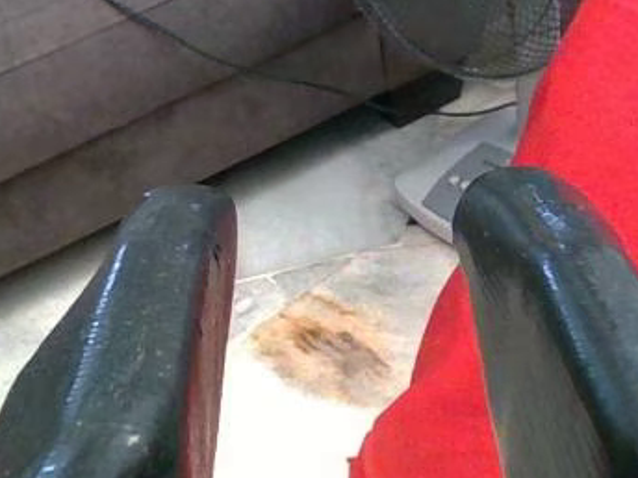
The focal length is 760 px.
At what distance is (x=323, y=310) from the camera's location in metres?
0.888

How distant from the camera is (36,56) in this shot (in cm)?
74.7

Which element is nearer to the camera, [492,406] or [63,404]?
[63,404]

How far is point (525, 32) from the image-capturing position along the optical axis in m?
0.668

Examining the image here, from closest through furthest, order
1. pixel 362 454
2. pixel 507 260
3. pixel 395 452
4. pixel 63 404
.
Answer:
pixel 63 404 < pixel 507 260 < pixel 395 452 < pixel 362 454

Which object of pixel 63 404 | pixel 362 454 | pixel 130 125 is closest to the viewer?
pixel 63 404

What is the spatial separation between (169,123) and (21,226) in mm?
209

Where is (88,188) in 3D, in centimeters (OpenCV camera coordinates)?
(-27.2, -6.0, 88.6)

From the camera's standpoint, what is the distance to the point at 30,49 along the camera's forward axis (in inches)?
29.27

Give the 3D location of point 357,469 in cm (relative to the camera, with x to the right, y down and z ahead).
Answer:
(3.4, 20.6, 70.3)

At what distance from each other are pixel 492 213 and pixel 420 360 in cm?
50.6

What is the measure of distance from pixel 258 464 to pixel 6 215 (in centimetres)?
39.5

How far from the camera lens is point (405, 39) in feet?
2.436

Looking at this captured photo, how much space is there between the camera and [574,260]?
0.247 feet

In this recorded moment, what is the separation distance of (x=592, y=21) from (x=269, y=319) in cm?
55.5

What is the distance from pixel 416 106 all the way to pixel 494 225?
3.412 feet

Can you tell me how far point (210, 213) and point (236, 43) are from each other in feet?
2.599

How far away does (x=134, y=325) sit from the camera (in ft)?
0.214

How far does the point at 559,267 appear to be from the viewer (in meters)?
0.075

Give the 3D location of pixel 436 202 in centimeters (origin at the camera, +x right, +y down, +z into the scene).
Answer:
(14.2, -4.4, 92.1)

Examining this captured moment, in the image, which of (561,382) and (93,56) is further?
(93,56)

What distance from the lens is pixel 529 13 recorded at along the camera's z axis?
2.142ft

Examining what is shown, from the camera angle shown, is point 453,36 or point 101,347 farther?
point 453,36
